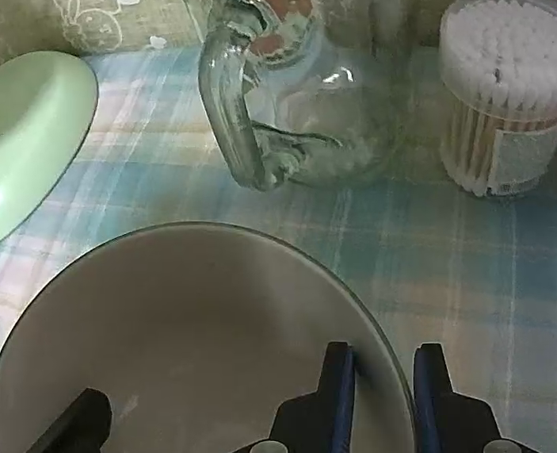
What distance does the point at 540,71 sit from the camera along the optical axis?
144 mm

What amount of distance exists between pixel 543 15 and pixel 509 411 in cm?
15.1

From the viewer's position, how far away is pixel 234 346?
0.512 ft

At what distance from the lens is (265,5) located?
13.5 centimetres

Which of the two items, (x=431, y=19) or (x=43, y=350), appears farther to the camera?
(x=431, y=19)

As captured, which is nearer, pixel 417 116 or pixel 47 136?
pixel 417 116

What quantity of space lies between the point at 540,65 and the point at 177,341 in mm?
156

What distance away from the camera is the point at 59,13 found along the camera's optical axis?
1.036ft

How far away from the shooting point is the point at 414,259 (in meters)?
0.194

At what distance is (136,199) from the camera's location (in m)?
0.247

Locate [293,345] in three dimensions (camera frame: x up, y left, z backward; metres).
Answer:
(-0.035, -0.004, -0.141)

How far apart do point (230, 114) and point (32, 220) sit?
0.171 metres

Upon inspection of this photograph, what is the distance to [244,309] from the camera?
14.7 centimetres

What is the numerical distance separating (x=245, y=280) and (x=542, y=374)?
11.5 cm

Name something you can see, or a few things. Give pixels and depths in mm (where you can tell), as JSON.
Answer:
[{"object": "glass mug jar", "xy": [305, 32]}, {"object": "grey-beige bowl", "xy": [195, 310], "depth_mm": 153}]

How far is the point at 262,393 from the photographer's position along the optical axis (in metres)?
0.154

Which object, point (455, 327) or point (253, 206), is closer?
point (455, 327)

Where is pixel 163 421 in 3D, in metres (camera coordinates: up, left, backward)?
(-0.068, 0.044, -0.163)
